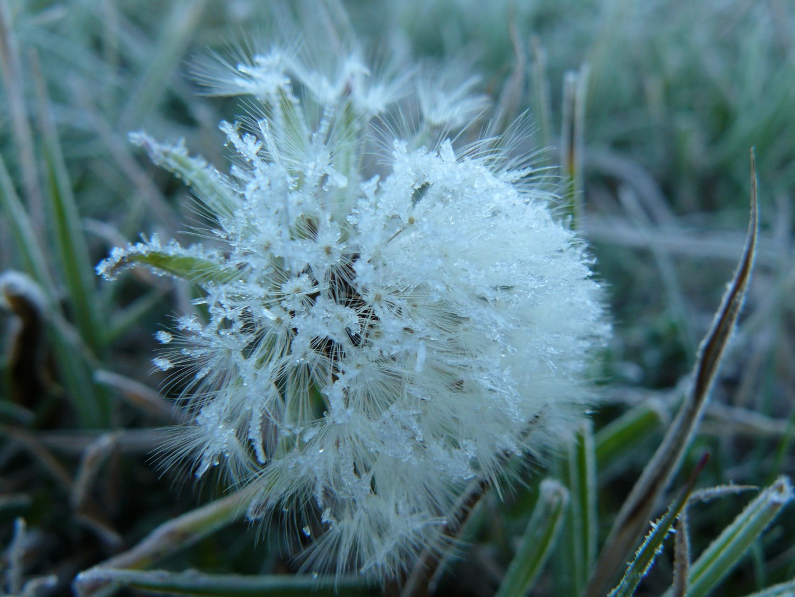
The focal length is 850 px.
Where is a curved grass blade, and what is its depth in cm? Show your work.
Position in the image: (66, 224)
Edges: (32, 62), (97, 353)
Apparent size = sqrt((97 - 32)^2 + (353 - 62)^2) = 298 px
Physical size ≈ 3.3 cm
Depth = focal length * physical size / apparent size = 850 * 3.3 / 298 = 9.4 cm
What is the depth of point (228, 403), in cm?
6.7
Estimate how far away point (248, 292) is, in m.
0.07
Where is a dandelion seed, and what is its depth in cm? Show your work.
Position in the image: (372, 310)
Edges: (292, 51), (439, 549)
Apparent size = sqrt((439 - 292)^2 + (549 - 51)^2) = 519 px
Physical size ≈ 4.1 cm
Depth = focal length * physical size / apparent size = 850 * 4.1 / 519 = 6.7 cm
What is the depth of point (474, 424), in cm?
6.8
